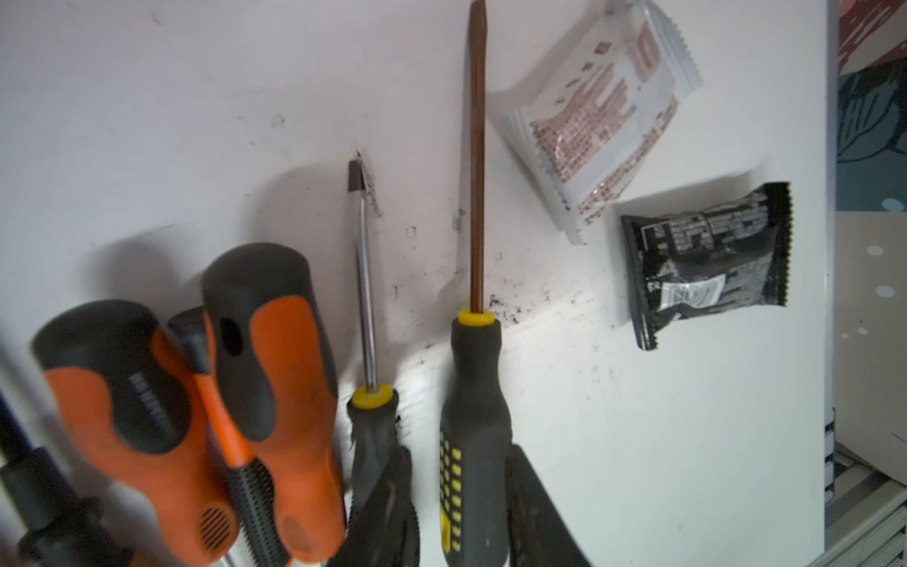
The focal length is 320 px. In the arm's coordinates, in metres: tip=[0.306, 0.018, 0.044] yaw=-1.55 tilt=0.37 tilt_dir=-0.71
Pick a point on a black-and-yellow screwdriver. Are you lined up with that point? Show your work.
Black-and-yellow screwdriver: at (476, 433)
Going straight down, the gripper lands at: (444, 427)
Offset right in the picture ~ 0.010 m
Offset up in the picture ~ 0.001 m
Picture right, in the arm's axes = (cos(yaw), sin(yaw)) = (cos(-1.55), sin(-1.55)) = (0.021, -1.000)
Picture up, in the arm's axes = (-sin(yaw), cos(yaw)) = (1.000, 0.021)
Move = offset right * picture right + offset up * picture up = 0.010 * (0.021, -1.000) + 0.001 * (1.000, 0.021) = (0.001, -0.010) m
New position = tip + move = (0.306, 0.018) + (0.001, -0.010) = (0.307, 0.008) m
Length of the move = sqrt(0.001**2 + (-0.010)**2) = 0.010 m
Lined up (within 0.02 m)? 0.010 < 0.02, so yes
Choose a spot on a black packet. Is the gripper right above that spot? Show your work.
Black packet: at (706, 261)
Going straight down, the gripper lands at: (444, 427)
Offset right in the picture ~ 0.107 m
Offset up in the picture ~ 0.052 m
Picture right, in the arm's axes = (cos(yaw), sin(yaw)) = (cos(-1.55), sin(-1.55)) = (0.021, -1.000)
Picture up, in the arm's axes = (-sin(yaw), cos(yaw)) = (1.000, 0.021)
Move = offset right * picture right + offset up * picture up = 0.107 * (0.021, -1.000) + 0.052 * (1.000, 0.021) = (0.054, -0.106) m
New position = tip + move = (0.306, 0.018) + (0.054, -0.106) = (0.360, -0.088) m
Length of the move = sqrt(0.054**2 + (-0.106)**2) = 0.119 m
Lined up (within 0.02 m)? 0.119 >= 0.02, so no
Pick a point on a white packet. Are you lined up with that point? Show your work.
White packet: at (584, 136)
Going straight down, the gripper lands at: (444, 427)
Offset right in the picture ~ 0.046 m
Offset up in the picture ~ 0.091 m
Picture right, in the arm's axes = (cos(yaw), sin(yaw)) = (cos(-1.55), sin(-1.55)) = (0.021, -1.000)
Picture up, in the arm's axes = (-sin(yaw), cos(yaw)) = (1.000, 0.021)
Move = offset right * picture right + offset up * picture up = 0.046 * (0.021, -1.000) + 0.091 * (1.000, 0.021) = (0.092, -0.044) m
New position = tip + move = (0.306, 0.018) + (0.092, -0.044) = (0.398, -0.026) m
Length of the move = sqrt(0.092**2 + (-0.044)**2) = 0.102 m
Lined up (within 0.02 m)? 0.102 >= 0.02, so no
